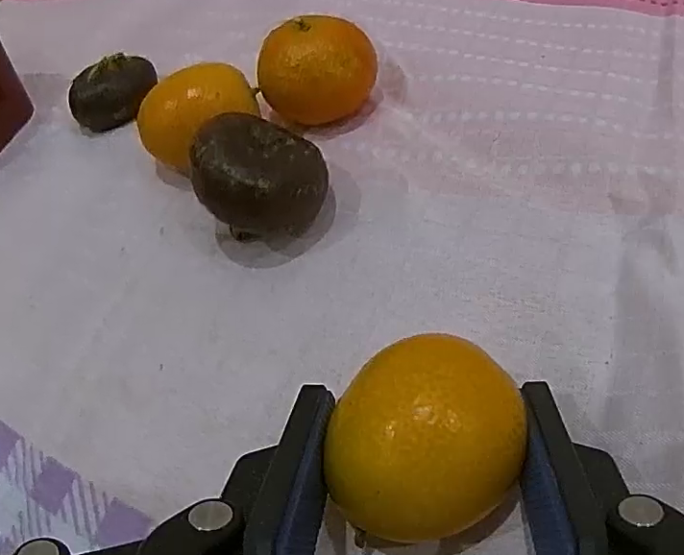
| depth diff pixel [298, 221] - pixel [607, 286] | 2 centimeters. |
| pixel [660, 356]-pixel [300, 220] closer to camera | Pixel [660, 356]. |
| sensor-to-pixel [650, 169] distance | 15 centimeters. |
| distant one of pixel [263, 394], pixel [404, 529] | Pixel [263, 394]. |
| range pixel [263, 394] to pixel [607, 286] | 9 centimeters. |
